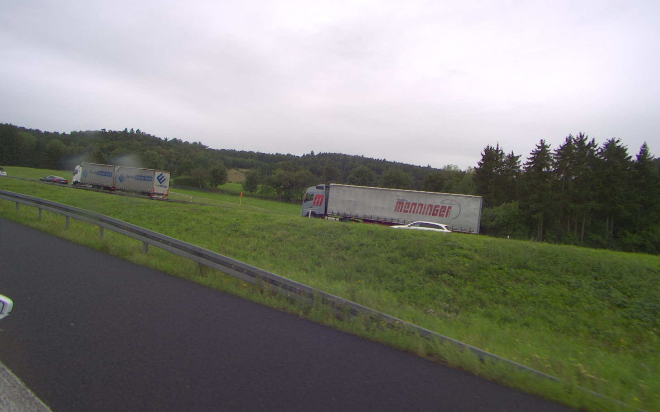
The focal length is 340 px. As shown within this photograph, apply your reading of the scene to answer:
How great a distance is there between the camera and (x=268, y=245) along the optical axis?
1093 centimetres

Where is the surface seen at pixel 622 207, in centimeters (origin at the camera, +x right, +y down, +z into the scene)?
(4109, -110, 4794)

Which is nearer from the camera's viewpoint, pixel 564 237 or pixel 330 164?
pixel 564 237

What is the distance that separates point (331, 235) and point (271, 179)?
6967cm

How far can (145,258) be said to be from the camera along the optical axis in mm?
7504

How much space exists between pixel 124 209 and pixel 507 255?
53.2 feet

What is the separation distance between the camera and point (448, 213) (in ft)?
92.8

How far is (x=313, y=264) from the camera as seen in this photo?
9.30m

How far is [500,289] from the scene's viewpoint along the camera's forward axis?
25.6 feet

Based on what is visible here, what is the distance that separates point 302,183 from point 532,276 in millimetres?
72186

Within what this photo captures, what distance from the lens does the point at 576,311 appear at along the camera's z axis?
6856 mm

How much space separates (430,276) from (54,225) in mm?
10881

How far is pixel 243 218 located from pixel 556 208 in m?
49.2

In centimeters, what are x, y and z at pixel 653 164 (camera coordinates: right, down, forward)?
(4867, -743, 5125)

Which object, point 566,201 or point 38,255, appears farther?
point 566,201

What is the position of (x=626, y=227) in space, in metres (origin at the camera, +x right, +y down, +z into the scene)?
(45.65, 1.83, 52.48)

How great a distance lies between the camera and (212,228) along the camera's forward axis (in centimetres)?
1245

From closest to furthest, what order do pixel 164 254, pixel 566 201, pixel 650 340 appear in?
pixel 650 340 → pixel 164 254 → pixel 566 201

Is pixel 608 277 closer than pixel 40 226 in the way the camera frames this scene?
Yes

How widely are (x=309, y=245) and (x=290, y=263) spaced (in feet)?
4.81

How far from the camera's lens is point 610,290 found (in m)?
7.56

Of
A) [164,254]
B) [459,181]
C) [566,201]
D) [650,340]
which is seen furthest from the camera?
[459,181]

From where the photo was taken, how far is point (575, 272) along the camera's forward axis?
834cm
